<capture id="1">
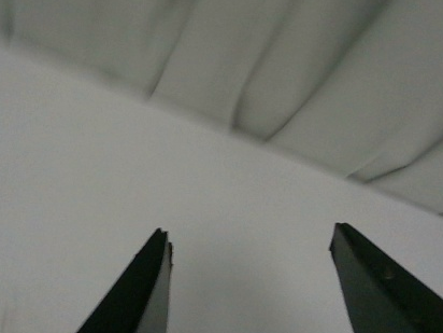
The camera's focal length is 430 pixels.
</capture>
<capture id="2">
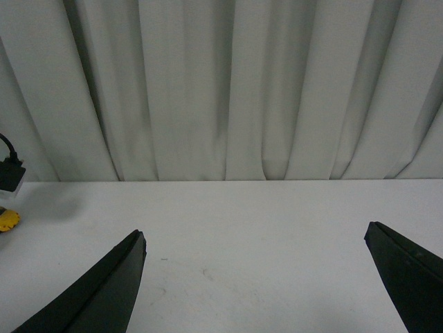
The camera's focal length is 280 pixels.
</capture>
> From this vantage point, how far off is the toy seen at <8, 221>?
47.3cm
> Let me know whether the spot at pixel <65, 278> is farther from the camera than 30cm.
yes
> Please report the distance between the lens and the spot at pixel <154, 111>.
48.8cm
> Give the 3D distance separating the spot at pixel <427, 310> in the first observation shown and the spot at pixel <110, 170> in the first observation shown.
28.2cm
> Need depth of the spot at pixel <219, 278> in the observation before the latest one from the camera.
31.6cm
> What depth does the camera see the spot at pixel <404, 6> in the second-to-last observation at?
29.9cm
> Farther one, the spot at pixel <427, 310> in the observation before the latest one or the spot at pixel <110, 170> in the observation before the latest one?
the spot at pixel <110, 170> in the observation before the latest one
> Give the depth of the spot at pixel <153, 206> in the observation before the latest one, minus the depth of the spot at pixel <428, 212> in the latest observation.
-18.1cm
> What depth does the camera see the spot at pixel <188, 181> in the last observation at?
59.9cm
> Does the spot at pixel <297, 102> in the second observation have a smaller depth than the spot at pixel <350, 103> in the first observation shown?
no
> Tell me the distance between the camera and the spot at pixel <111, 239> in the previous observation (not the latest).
29.4cm
